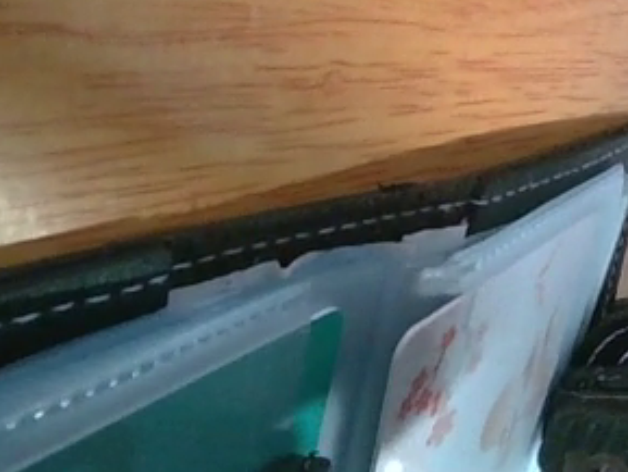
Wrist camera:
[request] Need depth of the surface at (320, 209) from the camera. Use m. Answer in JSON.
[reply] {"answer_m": 0.090}
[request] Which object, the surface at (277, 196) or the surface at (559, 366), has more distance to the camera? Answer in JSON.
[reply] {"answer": "surface at (559, 366)"}
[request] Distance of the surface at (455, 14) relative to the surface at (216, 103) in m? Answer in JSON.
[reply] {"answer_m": 0.033}
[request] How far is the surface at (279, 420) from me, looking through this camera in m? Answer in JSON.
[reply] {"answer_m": 0.090}
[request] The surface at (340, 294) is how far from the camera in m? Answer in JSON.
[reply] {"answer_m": 0.091}
